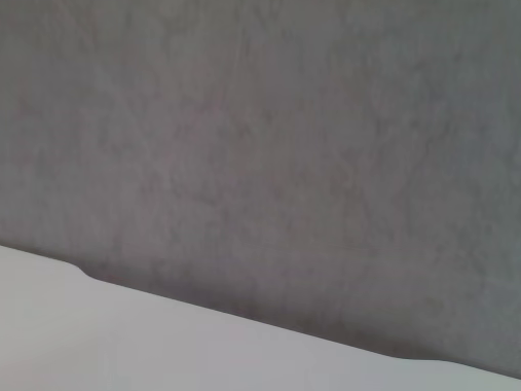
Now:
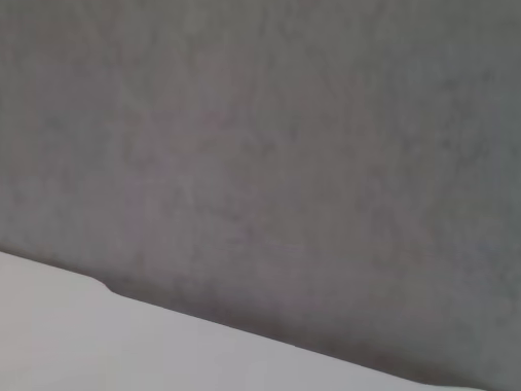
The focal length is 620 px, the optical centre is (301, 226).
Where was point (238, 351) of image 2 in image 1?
[216, 331]
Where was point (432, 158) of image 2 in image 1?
[403, 139]
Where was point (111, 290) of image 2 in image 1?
[87, 274]
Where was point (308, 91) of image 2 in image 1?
[282, 73]
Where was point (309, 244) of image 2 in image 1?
[285, 225]
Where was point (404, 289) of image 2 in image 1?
[378, 268]
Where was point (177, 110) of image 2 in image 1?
[152, 94]
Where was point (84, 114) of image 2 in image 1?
[59, 99]
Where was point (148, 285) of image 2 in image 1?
[126, 269]
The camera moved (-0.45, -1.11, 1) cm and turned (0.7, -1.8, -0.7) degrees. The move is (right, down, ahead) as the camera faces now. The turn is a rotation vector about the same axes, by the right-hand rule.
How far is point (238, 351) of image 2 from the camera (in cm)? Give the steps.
In image 1: (216, 331)
Lens distortion: small
With the camera's turn undone = (216, 331) rotated by (-0.7, 1.8, 0.7) degrees = (234, 337)
Parallax in y = 337 - 351 = -14 px
Pixels from centre = 337 - 226 = 111 px
Depth = (focal length · move down - pixels from centre · move ahead) / parallax = (620 · (-1.11) - 111 · 1) / (-14) = (-688.2 - 111) / (-14) = -799.2 / (-14) = 57.1 cm
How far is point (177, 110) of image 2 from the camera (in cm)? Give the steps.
In image 1: (152, 94)
Lens distortion: small
With the camera's turn undone = (152, 94) rotated by (-0.7, 1.8, 0.7) degrees = (174, 101)
Parallax in y = 101 - 110 = -9 px, too small to triangulate
Depth by eye ≈ 61.4 cm
